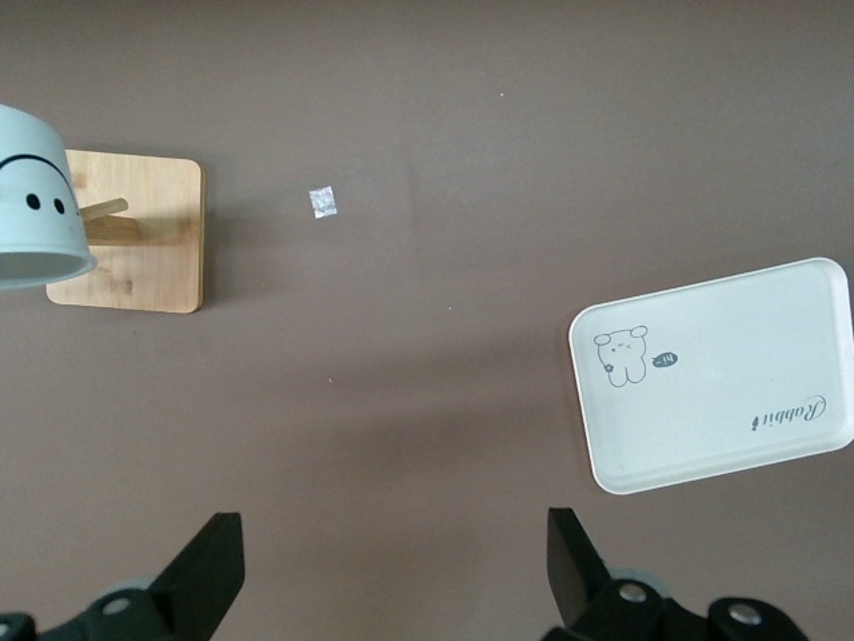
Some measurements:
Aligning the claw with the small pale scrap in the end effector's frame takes 10.6 centimetres left and 16.5 centimetres up.
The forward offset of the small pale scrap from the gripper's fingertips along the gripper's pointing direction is 39.8 centimetres.
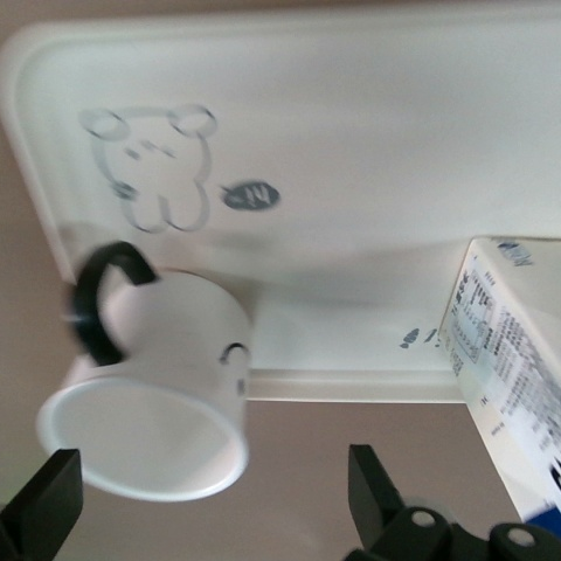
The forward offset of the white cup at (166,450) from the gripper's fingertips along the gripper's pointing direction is 6.6 centimetres.
